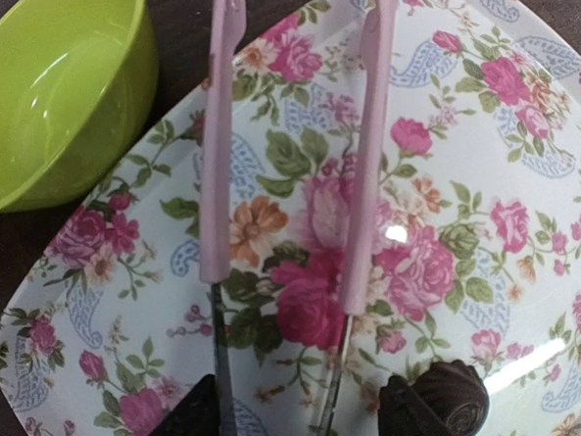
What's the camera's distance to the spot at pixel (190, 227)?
about 11.5cm
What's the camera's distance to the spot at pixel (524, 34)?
about 11.2cm
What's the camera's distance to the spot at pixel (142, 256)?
about 11.5cm
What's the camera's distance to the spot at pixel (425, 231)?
about 10.5cm
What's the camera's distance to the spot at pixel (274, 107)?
about 12.1cm
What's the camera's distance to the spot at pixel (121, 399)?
about 10.6cm
